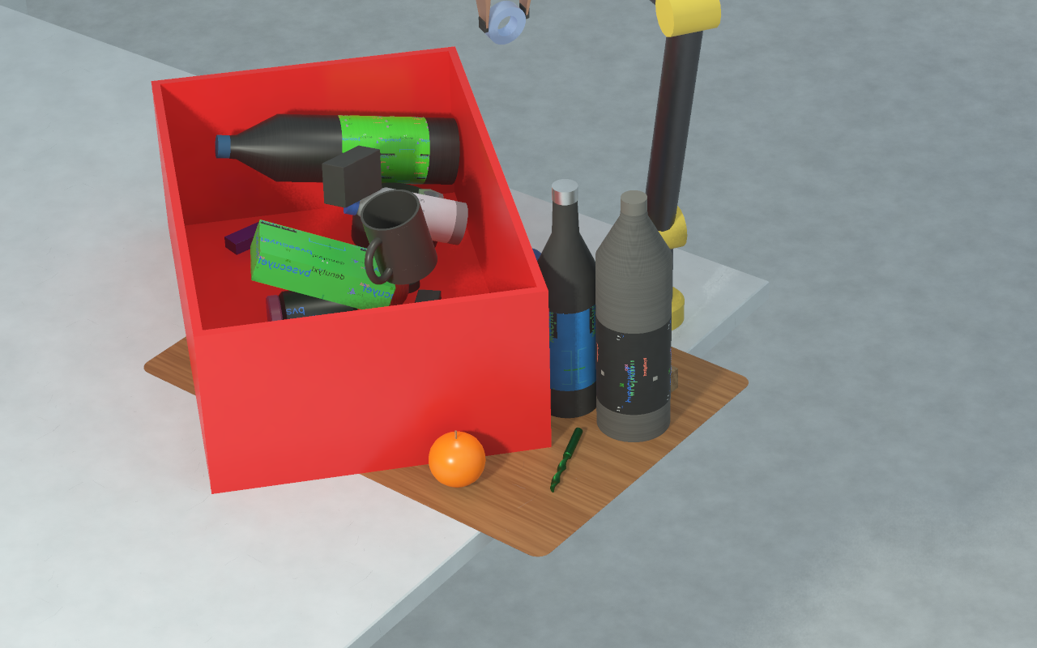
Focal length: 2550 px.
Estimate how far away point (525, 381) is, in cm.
294.2
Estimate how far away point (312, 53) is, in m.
5.650
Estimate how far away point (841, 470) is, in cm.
436.3
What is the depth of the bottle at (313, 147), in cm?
330.2
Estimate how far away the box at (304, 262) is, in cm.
306.3
